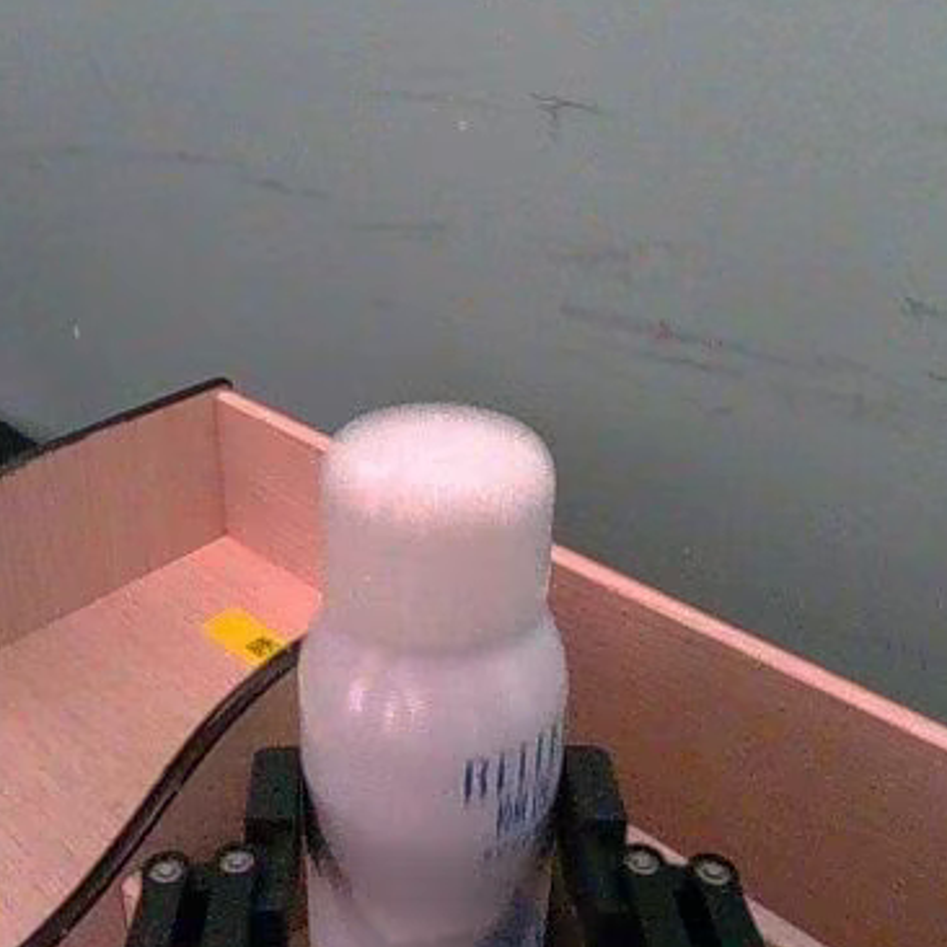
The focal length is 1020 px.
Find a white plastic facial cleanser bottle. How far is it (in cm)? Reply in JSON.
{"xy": [433, 617], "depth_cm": 13.0}
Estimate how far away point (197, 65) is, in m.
0.39
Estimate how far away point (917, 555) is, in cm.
27.5
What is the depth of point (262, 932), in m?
0.13
